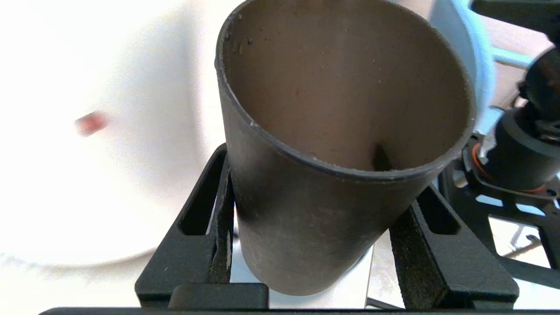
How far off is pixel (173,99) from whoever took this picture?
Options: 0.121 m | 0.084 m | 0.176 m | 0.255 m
0.121 m
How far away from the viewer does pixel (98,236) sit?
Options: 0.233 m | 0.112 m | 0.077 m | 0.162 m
0.162 m
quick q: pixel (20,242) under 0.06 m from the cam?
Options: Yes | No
No
